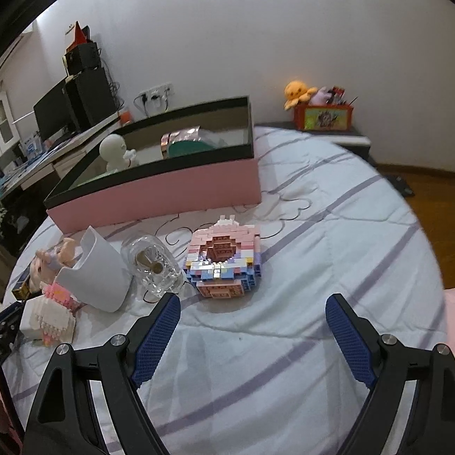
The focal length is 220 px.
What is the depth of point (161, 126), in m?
0.328
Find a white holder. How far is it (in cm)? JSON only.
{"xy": [99, 280], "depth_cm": 11.6}
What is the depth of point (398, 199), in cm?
17.4
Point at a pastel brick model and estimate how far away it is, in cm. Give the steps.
Location: (223, 258)
Edge pixels: (186, 256), (260, 256)
Size in pixels = 260 - 186 = 74 px
Actual size ≈ 4.6 cm
Distance = focal length * actual size / size in pixels = 220 * 4.6 / 74 = 13.7 cm
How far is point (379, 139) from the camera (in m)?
1.217
